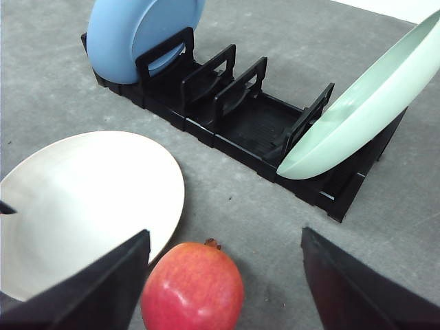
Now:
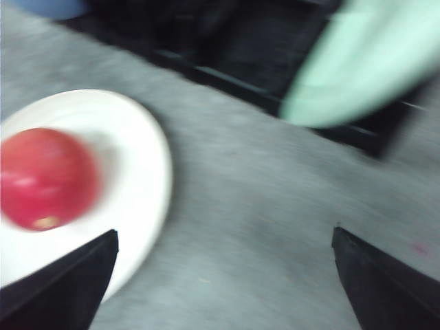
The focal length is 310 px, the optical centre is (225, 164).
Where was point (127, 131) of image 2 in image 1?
[152, 169]
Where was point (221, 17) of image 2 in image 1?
[237, 106]
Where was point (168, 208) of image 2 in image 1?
[175, 232]
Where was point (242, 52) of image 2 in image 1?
[247, 132]
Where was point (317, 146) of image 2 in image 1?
[295, 204]
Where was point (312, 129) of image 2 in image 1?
[291, 191]
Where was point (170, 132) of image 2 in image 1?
[186, 176]
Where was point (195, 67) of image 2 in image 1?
[213, 134]
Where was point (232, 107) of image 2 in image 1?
[235, 167]
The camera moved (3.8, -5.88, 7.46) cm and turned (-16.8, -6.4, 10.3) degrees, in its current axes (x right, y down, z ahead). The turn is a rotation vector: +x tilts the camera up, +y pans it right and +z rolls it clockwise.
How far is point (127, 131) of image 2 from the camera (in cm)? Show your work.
In image 1: (152, 169)
Lens distortion: small
Without the rotation = (152, 169) rotated by (16.8, 6.4, -10.3) degrees = (180, 87)
Parallax in x = 180 − 127 = 53 px
Pixels from centre = 180 − 225 = -45 px
Depth = (focal length × move right − pixels from centre × move ahead) / parallax = (310 × 3.8 − (-45) × 7.46) / 53 = (1178 − (-335.7)) / 53 = 1513.7 / 53 = 28.6 cm
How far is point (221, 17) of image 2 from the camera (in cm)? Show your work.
In image 1: (237, 106)
Lens distortion: small
Without the rotation = (237, 106) rotated by (16.8, 6.4, -10.3) degrees = (255, -2)
Parallax in x = 255 − 221 = 34 px
Pixels from centre = 255 − 225 = 30 px
Depth = (focal length × move right − pixels from centre × move ahead) / parallax = (310 × 3.8 − 30 × 7.46) / 34 = (1178 − 223.8) / 34 = 954.2 / 34 = 28.1 cm
